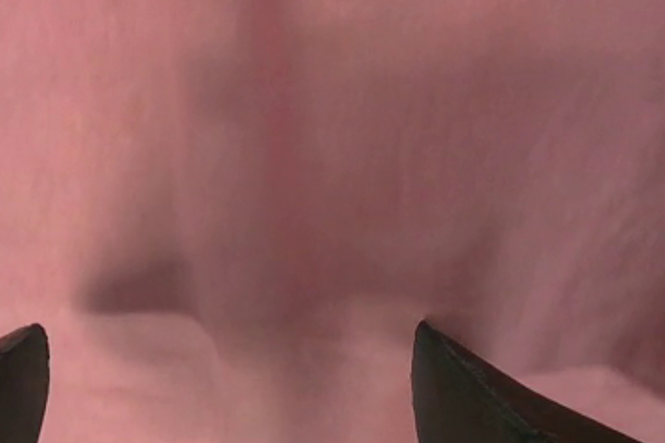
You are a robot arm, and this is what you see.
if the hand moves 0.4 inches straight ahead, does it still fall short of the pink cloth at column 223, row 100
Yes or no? yes
